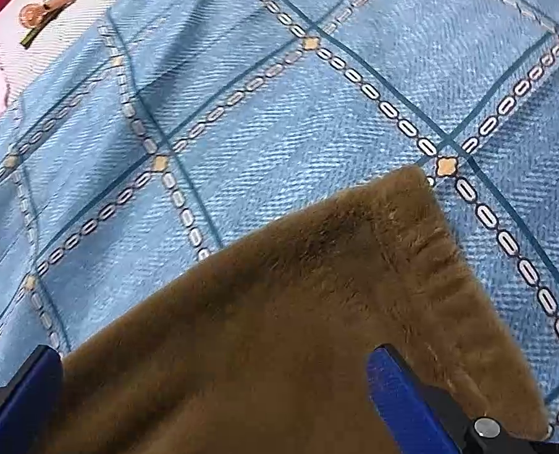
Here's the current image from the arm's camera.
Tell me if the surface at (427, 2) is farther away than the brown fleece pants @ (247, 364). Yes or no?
yes
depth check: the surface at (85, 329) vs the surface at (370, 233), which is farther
the surface at (85, 329)
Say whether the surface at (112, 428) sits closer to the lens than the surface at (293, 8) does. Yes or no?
yes
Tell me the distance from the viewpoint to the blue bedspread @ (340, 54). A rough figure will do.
22 cm
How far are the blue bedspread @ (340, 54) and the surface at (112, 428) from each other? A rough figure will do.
25 cm
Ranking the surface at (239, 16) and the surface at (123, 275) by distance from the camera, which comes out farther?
the surface at (239, 16)
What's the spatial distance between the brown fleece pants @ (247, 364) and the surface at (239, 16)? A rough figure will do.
24 cm
